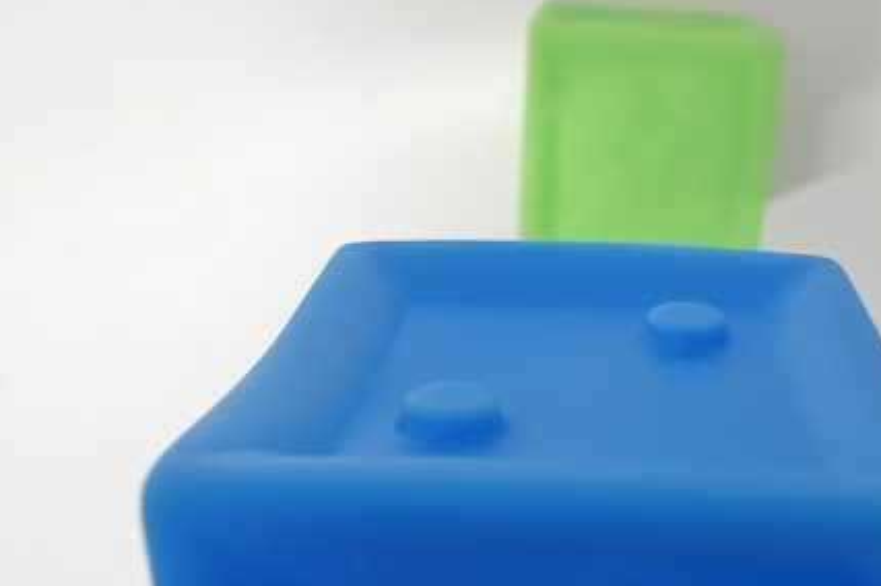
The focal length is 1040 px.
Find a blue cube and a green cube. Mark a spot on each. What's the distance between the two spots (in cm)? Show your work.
Blue cube: pixel (459, 521), depth ≈ 7.0 cm
Green cube: pixel (650, 104), depth ≈ 22.1 cm
Difference across the image ≈ 5.5 cm
Depth difference = 22.1 − 7.0 = 15.1 cm
Total distance = √(difference across the image² + depth difference²) = √(5.5² + 15.1²) = 16.1 cm
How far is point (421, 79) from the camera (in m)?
0.269
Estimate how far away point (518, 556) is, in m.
0.070
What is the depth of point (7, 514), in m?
0.306
